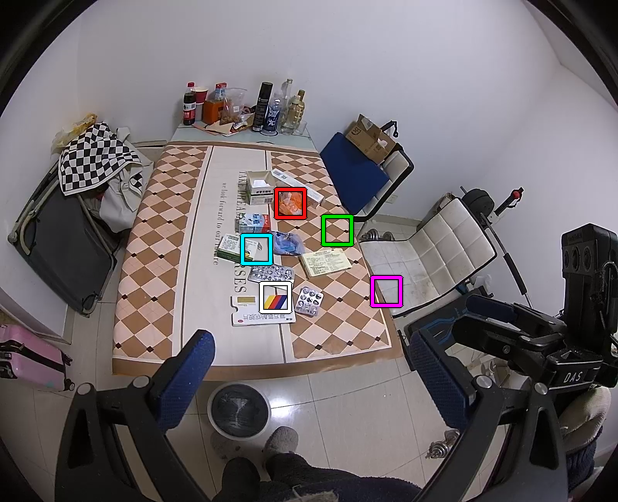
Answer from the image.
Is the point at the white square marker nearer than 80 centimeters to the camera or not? yes
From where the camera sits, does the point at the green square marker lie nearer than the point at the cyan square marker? no
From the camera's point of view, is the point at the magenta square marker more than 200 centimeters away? no
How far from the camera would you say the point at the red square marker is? 72 centimeters
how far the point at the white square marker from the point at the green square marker 33 centimeters
